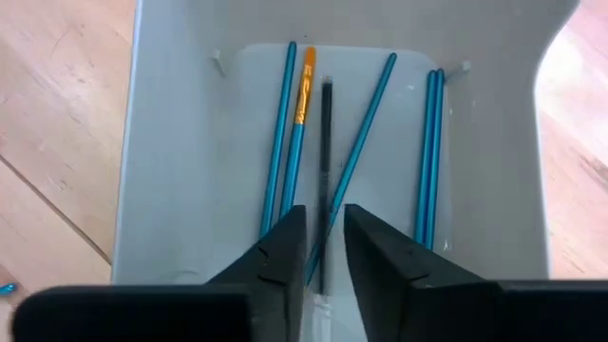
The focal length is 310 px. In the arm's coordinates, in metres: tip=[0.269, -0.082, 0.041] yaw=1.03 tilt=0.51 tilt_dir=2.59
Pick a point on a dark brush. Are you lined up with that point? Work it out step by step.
Dark brush: pixel (324, 151)
Going straight down, the gripper lands at: (321, 222)
Gap right in the picture: about 0.003 m
Gap up in the picture: about 0.037 m
Picture right, in the arm's axes = (cos(yaw), sin(yaw)) = (cos(1.03), sin(1.03)) = (0.515, 0.857)
Picture up, in the arm's axes = (-sin(yaw), cos(yaw)) = (-0.857, 0.515)
Move = gap right * picture right + gap up * picture up = 0.003 * (0.515, 0.857) + 0.037 * (-0.857, 0.515) = (-0.030, 0.022) m
Target = tip + move = (0.269, -0.082) + (-0.030, 0.022) = (0.239, -0.060) m
Length of the move = sqrt((-0.030)^2 + 0.022^2) = 0.037 m
Lined up (within 0.02 m)? 0.037 >= 0.02, so no
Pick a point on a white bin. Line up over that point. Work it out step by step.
White bin: pixel (180, 142)
Going straight down, the gripper lands at: (321, 222)
Gap right in the picture: about -0.055 m
Gap up in the picture: about 0.030 m
Picture right, in the arm's axes = (cos(yaw), sin(yaw)) = (cos(1.03), sin(1.03)) = (0.515, 0.857)
Picture up, in the arm's axes = (-sin(yaw), cos(yaw)) = (-0.857, 0.515)
Move = gap right * picture right + gap up * picture up = -0.055 * (0.515, 0.857) + 0.030 * (-0.857, 0.515) = (-0.054, -0.032) m
Target = tip + move = (0.269, -0.082) + (-0.054, -0.032) = (0.215, -0.114) m
Length of the move = sqrt((-0.054)^2 + (-0.032)^2) = 0.063 m
Lined up before moving (within 0.02 m)? 0.063 >= 0.02, so no
